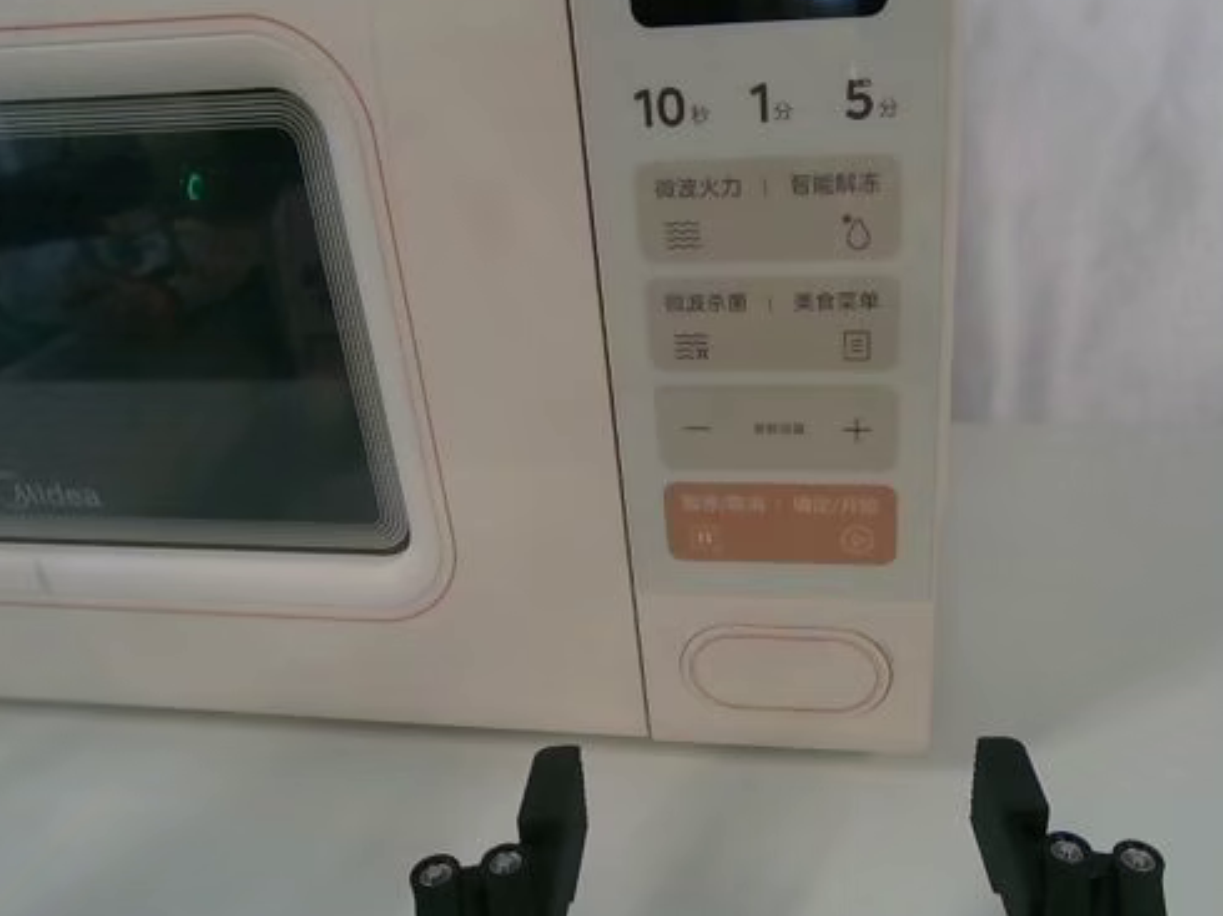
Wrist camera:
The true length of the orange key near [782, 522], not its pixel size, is 5.7 cm.
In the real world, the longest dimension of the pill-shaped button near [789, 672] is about 5.6 cm.
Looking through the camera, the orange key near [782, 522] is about 24.7 cm away.
